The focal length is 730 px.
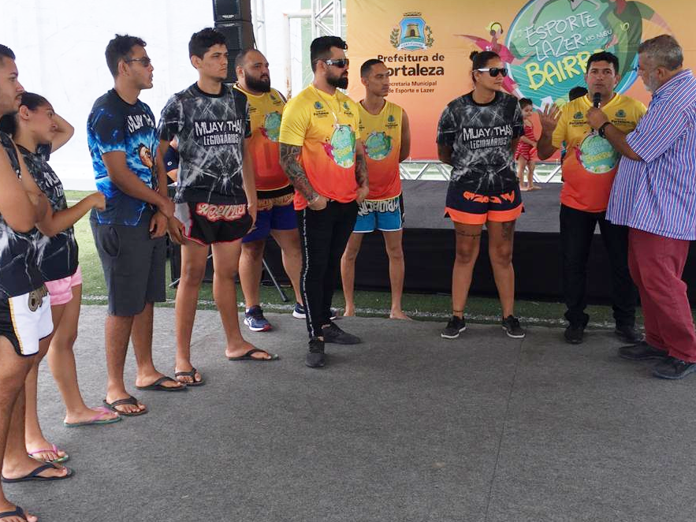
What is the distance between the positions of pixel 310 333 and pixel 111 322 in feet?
3.56

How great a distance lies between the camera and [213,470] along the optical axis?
2.68 metres

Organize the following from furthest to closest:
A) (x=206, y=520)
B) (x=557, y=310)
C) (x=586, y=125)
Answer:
(x=557, y=310) > (x=586, y=125) > (x=206, y=520)

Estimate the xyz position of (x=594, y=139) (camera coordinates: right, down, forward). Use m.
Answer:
(1.30, -0.64, 3.83)

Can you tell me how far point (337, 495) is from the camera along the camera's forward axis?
2.48 metres

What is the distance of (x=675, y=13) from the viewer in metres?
8.31

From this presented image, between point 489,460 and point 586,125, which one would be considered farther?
point 586,125

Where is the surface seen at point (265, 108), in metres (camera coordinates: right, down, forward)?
(-0.49, -0.90, 4.28)

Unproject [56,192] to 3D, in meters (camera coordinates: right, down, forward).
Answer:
(-1.11, -0.26, 2.77)

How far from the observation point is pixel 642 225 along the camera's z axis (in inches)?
138

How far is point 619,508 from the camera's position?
2.36 meters

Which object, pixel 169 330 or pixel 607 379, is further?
pixel 169 330

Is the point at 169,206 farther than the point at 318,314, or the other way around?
the point at 318,314

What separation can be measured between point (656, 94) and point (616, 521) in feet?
6.86

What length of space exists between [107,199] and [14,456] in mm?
1081

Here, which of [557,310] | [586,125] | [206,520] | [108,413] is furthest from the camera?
[557,310]

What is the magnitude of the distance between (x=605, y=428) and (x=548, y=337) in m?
1.21

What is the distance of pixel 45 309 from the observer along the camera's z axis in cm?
237

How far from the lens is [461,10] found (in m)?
8.91

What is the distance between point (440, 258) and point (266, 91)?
1.62 m

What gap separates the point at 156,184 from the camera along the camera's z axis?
3.22m

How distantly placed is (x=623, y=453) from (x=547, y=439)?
0.28 meters

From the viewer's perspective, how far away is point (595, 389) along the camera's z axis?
3.37m
